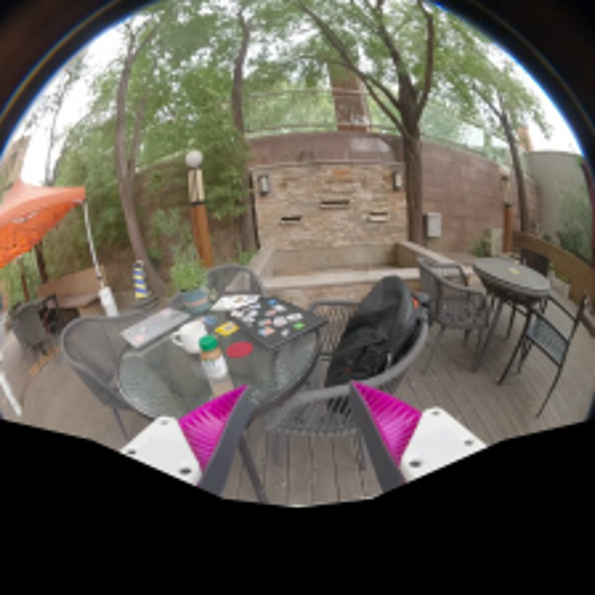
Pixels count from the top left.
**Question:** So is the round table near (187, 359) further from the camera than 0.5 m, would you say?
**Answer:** Yes.

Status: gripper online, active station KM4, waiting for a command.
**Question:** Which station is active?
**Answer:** The active station is KM4.

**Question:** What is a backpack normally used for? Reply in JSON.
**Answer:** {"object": "backpack", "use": "carrying belongings on the back"}

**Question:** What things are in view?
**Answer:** There are patio tables and chairs, a laptop covered in stickers, a mug, a bottle with a green cap, a black backpack, trees, a stone wall and an orange canopy.

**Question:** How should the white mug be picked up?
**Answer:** Grip it by the handle or around its body and keep it upright in case there is liquid inside.

